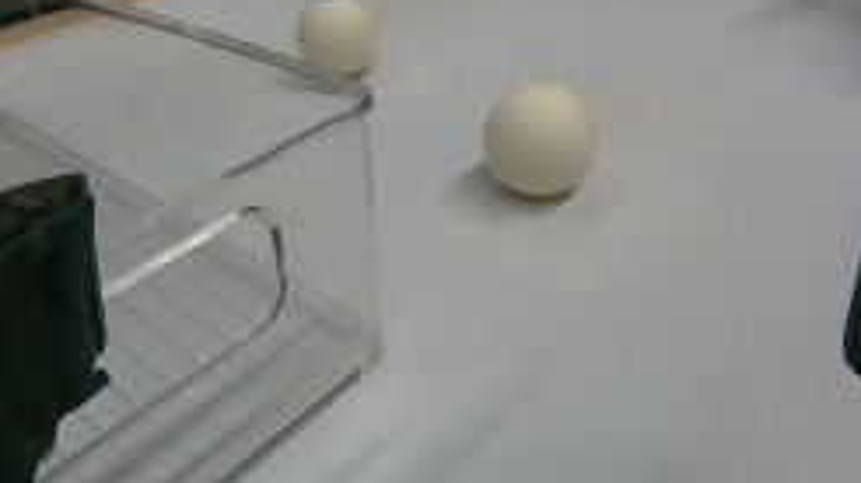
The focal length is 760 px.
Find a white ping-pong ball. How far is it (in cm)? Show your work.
Location: (540, 124)
Edges: (484, 140), (596, 140)
Apparent size = 596 - 484 = 112 px
Physical size ~ 3.9 cm
Depth = focal length * physical size / apparent size = 760 * 3.9 / 112 = 26.5 cm
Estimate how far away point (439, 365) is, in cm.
21.0
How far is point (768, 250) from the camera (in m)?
0.246
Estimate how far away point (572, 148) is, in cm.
26.1
